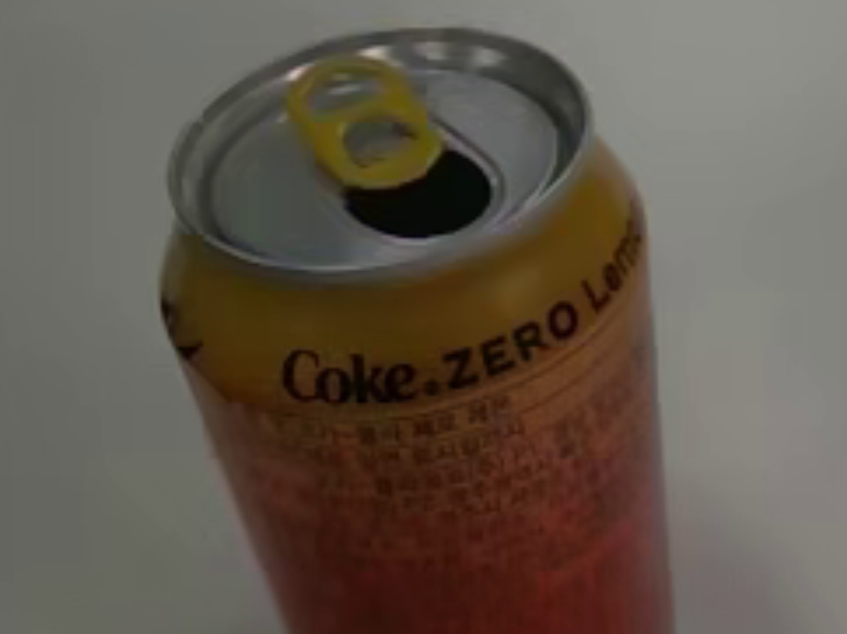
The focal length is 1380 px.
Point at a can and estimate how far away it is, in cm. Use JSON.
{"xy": [418, 334], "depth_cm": 16.2}
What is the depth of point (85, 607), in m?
0.277
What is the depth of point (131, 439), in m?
0.311
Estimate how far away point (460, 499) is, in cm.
17.6
